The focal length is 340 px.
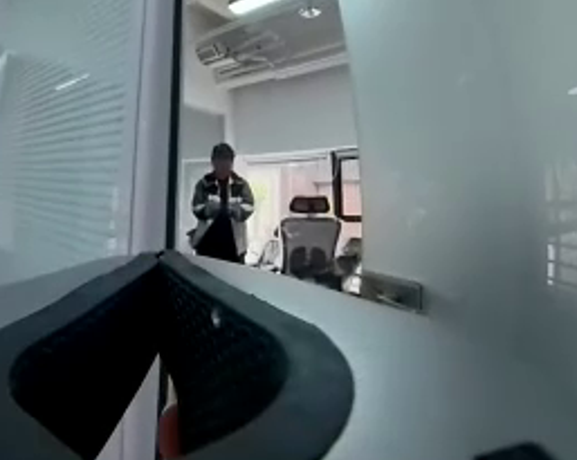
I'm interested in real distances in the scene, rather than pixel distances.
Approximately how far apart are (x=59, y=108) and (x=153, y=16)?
365 mm

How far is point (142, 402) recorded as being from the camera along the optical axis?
0.504 metres

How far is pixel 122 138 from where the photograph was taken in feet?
1.656

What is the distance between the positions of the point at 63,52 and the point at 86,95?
0.190 meters

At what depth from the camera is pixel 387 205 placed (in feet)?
2.594

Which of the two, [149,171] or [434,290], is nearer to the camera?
[149,171]

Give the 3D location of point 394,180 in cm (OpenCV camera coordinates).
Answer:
(22.3, -9.4, 76.2)

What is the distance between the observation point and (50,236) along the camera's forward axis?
642 millimetres

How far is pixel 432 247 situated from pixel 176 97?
54.7 cm

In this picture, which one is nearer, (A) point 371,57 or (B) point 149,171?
(B) point 149,171

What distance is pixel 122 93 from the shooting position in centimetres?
50.6

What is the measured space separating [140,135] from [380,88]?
1.771 ft

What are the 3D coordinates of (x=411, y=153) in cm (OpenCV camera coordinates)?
(25.0, -13.7, 70.9)

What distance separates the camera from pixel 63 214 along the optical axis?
2.009 feet

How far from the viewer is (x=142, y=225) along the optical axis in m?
0.464

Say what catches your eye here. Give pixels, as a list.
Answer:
- frosted glass door (548,57)

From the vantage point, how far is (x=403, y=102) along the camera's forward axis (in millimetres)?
702
